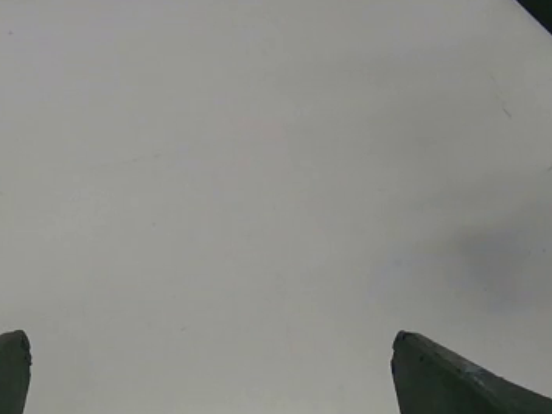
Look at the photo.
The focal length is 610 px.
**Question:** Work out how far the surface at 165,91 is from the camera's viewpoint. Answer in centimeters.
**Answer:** Relative to the camera, the surface at 165,91 sits at a depth of 51.1 centimetres.

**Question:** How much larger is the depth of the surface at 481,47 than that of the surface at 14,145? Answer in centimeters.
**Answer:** Along the optical axis, the surface at 481,47 is offset behind the surface at 14,145 by 21.5 centimetres.

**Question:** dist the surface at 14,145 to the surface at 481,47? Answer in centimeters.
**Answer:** Taking depth into account, the surface at 14,145 and the surface at 481,47 are 46.8 centimetres apart.

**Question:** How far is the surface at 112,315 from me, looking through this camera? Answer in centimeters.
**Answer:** The surface at 112,315 appears at a camera distance of 40.2 centimetres.

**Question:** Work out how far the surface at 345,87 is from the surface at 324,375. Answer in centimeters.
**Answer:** The real-world distance between the surface at 345,87 and the surface at 324,375 is approximately 27.0 centimetres.

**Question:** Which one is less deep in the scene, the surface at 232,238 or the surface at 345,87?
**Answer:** Out of the surface at 232,238 and the surface at 345,87, closest to the camera is the surface at 232,238.

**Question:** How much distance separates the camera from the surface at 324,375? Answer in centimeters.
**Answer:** The range from the camera to the surface at 324,375 is 42.6 centimetres.

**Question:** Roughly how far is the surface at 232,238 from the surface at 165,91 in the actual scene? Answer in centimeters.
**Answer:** In the real scene, the surface at 232,238 and the surface at 165,91 are separated by 14.3 centimetres, point to point.

